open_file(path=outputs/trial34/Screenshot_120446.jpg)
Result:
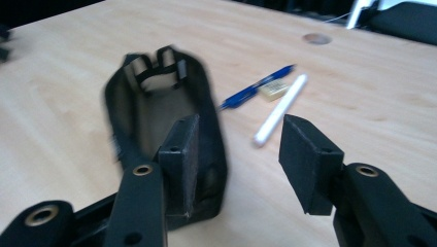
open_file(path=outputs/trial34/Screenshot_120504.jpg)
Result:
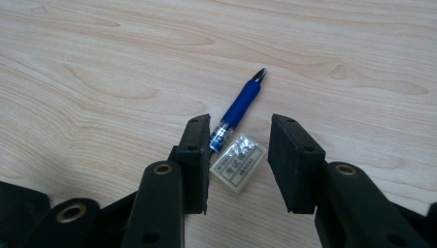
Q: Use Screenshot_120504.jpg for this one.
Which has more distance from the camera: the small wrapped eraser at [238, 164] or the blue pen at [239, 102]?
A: The blue pen.
